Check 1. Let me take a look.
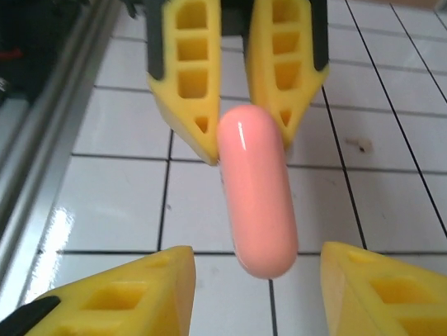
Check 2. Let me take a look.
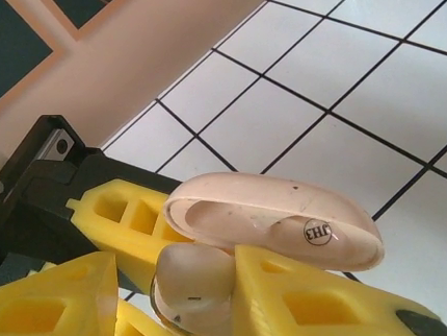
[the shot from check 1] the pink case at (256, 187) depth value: 100 mm.
